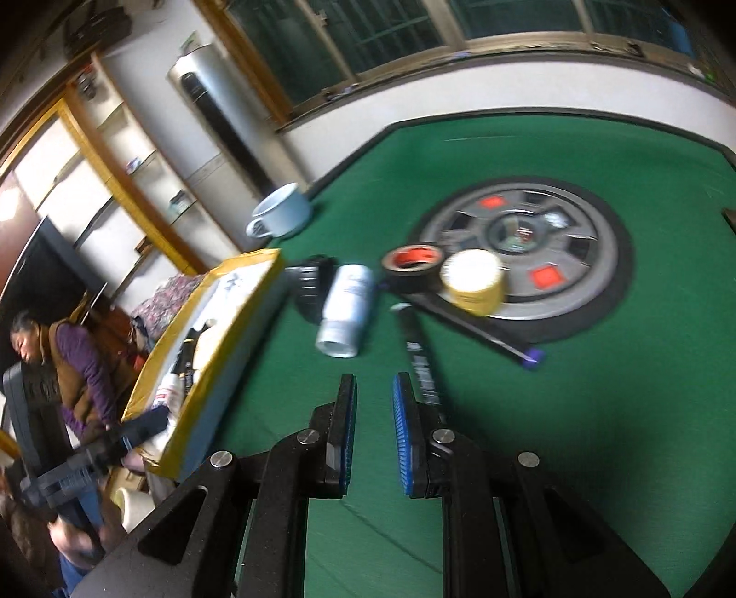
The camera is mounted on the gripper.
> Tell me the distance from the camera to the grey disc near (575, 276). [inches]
The camera is 6.6 inches from the grey disc near (575, 276).
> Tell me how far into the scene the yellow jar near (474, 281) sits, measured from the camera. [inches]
About 6.7 inches.
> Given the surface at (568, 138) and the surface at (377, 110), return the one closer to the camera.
The surface at (568, 138) is nearer the lens.
